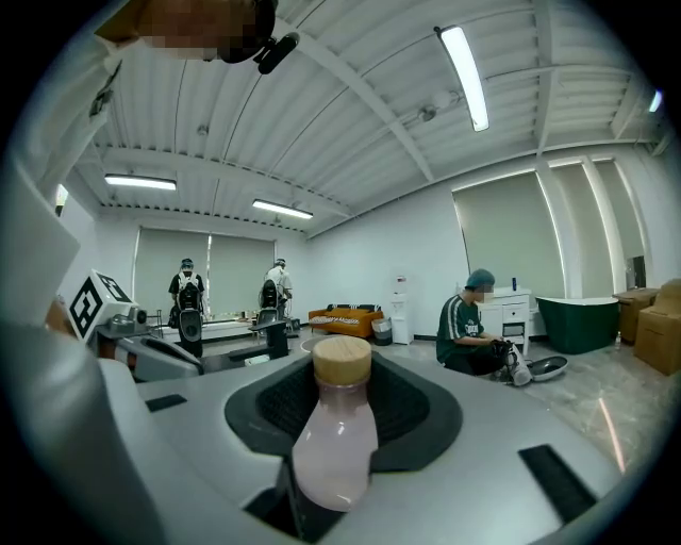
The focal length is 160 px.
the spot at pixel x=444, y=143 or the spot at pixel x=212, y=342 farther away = spot at pixel x=212, y=342
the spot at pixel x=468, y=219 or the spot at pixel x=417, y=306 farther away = spot at pixel x=417, y=306
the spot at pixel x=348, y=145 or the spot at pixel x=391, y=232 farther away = spot at pixel x=391, y=232
